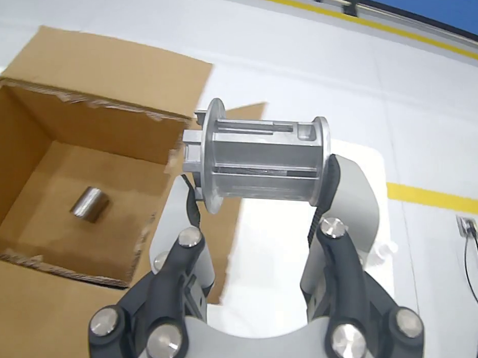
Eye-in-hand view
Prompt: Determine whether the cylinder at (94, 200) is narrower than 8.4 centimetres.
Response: yes

